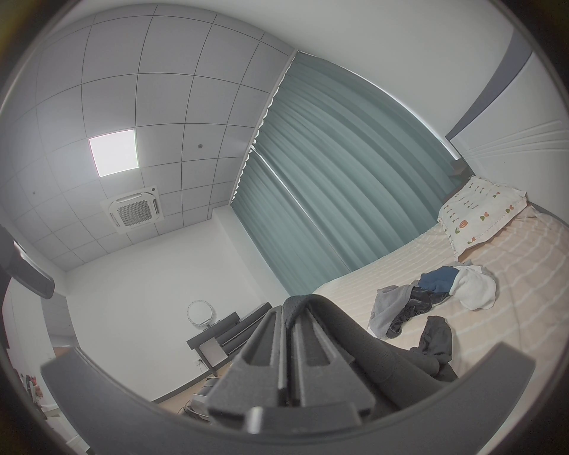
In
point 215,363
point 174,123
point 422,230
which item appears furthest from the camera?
point 215,363

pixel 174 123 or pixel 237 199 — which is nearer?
pixel 174 123

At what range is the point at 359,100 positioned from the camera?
3.943ft

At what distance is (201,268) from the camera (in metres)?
2.924

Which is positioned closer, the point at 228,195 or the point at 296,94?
the point at 296,94

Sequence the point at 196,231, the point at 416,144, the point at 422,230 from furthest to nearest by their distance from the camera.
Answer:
the point at 196,231, the point at 422,230, the point at 416,144

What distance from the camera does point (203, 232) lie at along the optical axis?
3.366m

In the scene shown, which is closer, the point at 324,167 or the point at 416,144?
the point at 416,144

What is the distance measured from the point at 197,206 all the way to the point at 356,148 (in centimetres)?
301.4

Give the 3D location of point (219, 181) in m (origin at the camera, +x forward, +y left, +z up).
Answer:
(2.777, 1.258, 0.905)

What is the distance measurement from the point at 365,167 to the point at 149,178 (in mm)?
2810

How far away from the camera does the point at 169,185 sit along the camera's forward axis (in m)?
2.071

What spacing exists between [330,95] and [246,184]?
6.985ft

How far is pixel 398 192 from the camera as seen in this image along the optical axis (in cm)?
128.3

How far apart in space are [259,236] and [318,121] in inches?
91.58

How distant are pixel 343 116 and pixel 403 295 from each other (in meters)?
1.735

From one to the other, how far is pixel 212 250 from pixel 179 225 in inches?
37.11

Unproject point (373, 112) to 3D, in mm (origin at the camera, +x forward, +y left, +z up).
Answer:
(1164, -890, 1143)

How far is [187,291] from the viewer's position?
8.416ft

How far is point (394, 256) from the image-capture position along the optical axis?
110.1cm

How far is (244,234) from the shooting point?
3396mm

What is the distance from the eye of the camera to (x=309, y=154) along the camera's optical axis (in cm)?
182.7

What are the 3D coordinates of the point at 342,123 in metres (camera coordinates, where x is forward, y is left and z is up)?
(1.423, -0.635, 1.138)
